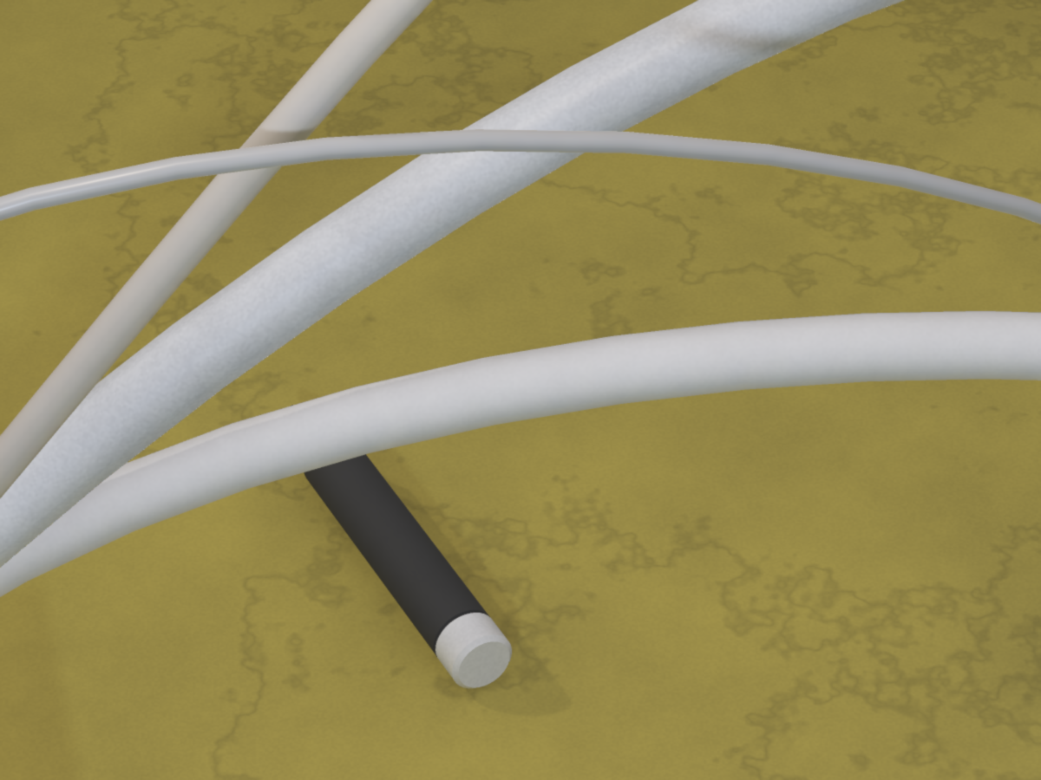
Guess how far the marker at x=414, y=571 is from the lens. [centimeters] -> 69.4 cm
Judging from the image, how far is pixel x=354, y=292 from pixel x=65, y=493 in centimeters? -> 6.0 cm
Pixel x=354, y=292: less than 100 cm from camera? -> yes
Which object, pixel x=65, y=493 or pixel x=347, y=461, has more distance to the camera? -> pixel x=347, y=461
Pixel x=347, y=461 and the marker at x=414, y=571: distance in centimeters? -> 4.0 cm
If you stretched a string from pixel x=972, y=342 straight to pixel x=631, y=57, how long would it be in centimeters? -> 7.5 cm
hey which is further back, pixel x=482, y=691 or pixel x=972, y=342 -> pixel x=482, y=691
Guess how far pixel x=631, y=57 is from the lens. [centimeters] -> 53.8 cm
